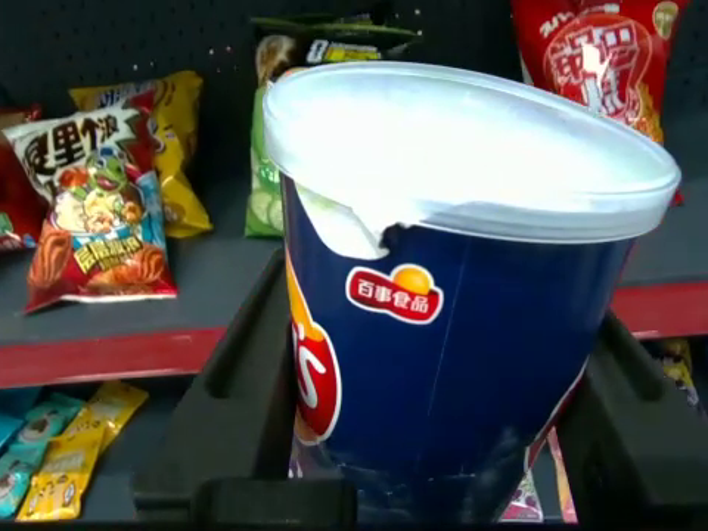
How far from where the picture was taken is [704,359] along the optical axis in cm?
71.3

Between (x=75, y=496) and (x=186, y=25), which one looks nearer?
(x=186, y=25)

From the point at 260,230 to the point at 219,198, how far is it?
0.129m

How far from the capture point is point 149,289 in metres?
0.473

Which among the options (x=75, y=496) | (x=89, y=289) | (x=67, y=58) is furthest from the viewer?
(x=75, y=496)

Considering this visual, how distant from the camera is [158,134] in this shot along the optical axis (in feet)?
1.781

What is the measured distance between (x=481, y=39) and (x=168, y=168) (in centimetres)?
37.4

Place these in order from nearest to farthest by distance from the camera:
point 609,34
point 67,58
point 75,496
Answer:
point 609,34 → point 67,58 → point 75,496

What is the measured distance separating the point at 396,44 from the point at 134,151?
11.07 inches

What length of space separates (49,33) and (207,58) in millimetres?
189

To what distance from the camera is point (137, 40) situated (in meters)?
0.584

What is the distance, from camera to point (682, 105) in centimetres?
54.1

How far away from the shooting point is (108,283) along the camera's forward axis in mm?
469

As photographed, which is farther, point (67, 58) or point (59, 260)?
point (67, 58)

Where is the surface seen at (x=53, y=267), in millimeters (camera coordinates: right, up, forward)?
(-283, -2, 472)

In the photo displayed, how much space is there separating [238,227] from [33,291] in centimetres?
20.7

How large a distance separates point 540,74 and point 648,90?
92 millimetres

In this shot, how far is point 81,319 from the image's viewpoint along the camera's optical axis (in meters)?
0.476

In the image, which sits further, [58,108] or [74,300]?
[58,108]

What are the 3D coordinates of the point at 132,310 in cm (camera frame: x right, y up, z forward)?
(-20.8, -4.3, 46.6)

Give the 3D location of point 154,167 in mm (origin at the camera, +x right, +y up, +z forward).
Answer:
(-211, 104, 526)

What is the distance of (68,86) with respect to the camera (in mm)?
629

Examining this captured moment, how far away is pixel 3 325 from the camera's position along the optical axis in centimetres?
50.1
